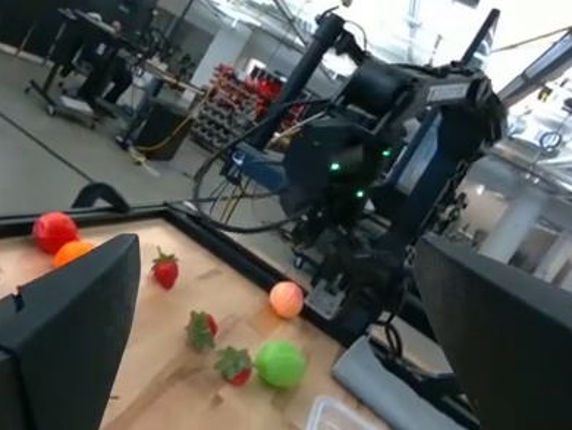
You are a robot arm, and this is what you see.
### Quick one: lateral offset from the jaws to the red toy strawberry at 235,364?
left by 1.3 centimeters

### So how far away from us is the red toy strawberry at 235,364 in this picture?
49.3 centimeters

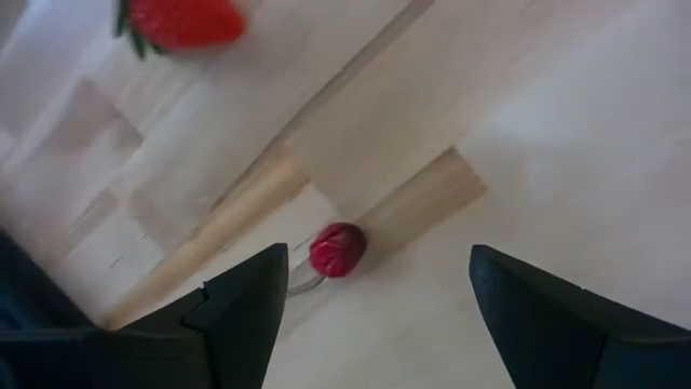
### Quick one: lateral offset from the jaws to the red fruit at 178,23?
left by 7.0 centimeters

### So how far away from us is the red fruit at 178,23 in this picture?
12.2 centimeters

